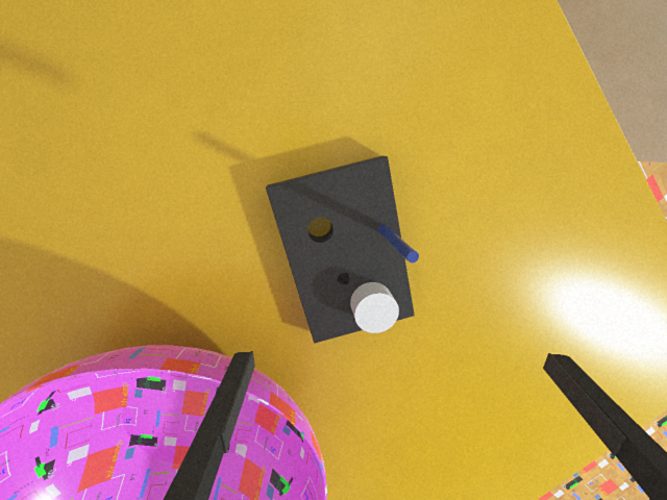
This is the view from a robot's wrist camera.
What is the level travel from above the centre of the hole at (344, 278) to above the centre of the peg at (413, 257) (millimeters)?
around 46 millimeters
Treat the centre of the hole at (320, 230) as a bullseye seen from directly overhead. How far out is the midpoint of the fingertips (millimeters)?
around 30 millimeters
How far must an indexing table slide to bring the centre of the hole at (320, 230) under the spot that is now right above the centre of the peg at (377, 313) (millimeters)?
around 69 millimeters
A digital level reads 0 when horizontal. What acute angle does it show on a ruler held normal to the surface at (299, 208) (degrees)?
around 90 degrees
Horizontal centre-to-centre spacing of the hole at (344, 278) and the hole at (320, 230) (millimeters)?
around 41 millimeters
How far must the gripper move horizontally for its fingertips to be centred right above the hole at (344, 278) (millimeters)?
around 17 millimeters
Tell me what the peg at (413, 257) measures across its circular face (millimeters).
around 7 millimeters
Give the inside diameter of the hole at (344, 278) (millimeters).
around 10 millimeters
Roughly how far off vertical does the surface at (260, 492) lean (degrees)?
around 46 degrees
